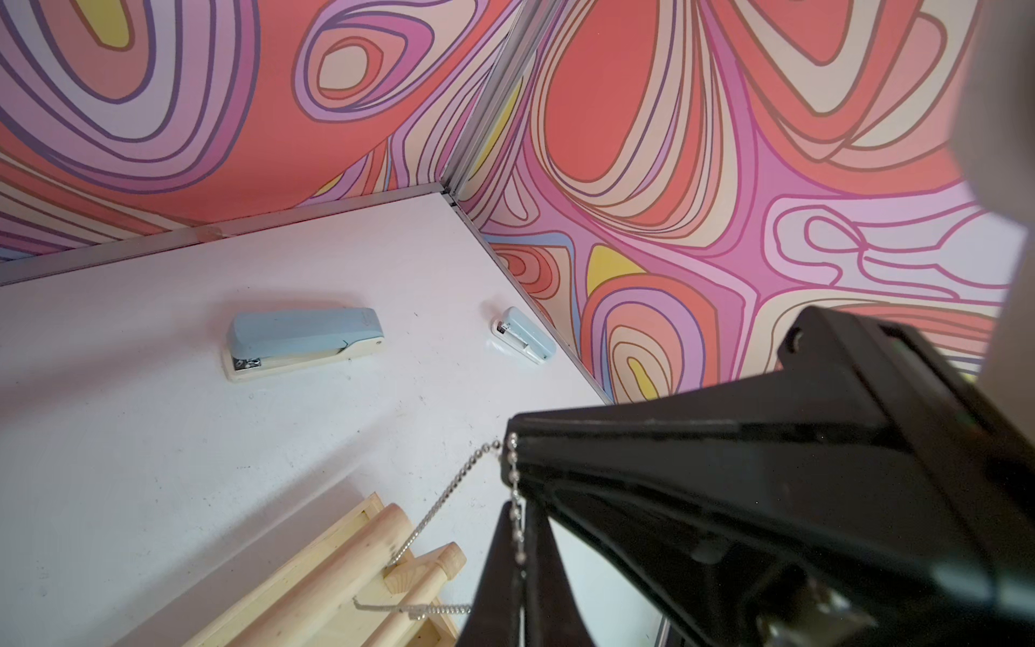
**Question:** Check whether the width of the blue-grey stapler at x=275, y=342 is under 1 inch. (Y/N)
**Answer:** N

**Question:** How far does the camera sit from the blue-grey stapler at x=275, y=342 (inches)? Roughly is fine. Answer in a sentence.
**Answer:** The blue-grey stapler at x=275, y=342 lies at roughly 13 inches from the camera.

